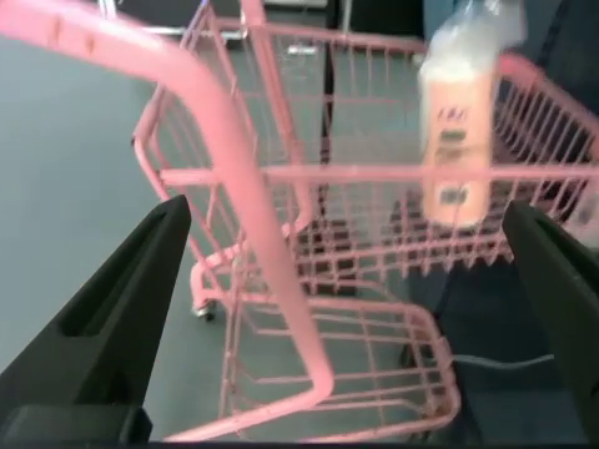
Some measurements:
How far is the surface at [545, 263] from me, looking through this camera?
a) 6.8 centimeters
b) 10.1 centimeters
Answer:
b
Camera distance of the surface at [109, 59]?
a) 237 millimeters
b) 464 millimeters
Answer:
a
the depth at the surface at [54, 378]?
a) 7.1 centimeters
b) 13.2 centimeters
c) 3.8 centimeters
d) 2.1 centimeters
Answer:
a
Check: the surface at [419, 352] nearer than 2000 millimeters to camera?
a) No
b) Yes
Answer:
b
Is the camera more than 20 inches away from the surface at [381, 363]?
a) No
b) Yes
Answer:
b
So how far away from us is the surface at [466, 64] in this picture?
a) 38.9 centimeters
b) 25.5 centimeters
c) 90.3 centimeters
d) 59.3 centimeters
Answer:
a
